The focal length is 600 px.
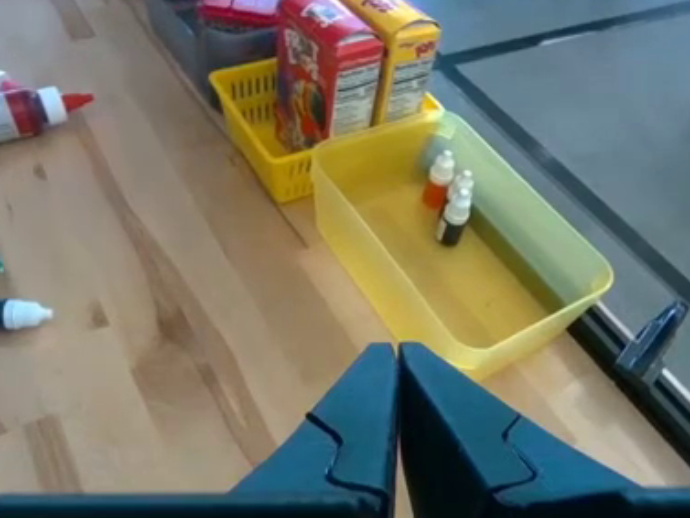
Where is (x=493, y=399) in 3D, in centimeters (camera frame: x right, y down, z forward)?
(2.0, 1.9, 8.0)

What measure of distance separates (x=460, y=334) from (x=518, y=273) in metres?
0.070

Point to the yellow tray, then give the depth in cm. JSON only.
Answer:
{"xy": [474, 266], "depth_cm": 43.6}

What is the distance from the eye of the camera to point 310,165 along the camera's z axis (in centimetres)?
42.3

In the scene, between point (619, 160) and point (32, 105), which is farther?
point (619, 160)

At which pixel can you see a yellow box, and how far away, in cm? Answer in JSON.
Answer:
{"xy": [390, 26], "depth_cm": 39.7}

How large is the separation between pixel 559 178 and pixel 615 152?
27.6 centimetres

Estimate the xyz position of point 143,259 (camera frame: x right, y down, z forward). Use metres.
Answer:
(-0.137, 0.000, 0.407)

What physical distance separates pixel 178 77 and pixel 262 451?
1.179 ft

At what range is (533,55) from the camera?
226.2 cm

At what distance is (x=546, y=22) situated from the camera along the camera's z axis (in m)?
2.439

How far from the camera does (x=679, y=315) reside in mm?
378

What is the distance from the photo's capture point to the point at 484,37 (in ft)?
7.573

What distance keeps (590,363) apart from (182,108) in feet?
1.256

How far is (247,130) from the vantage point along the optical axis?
0.421m

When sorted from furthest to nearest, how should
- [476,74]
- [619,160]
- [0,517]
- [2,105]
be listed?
[476,74]
[619,160]
[2,105]
[0,517]

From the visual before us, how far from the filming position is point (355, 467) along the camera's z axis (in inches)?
2.44

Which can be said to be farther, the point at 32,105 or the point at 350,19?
the point at 32,105

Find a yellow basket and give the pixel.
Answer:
(273,138)

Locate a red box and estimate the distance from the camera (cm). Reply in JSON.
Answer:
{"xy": [323, 57], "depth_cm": 39.4}

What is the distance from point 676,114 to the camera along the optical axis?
6.990 feet
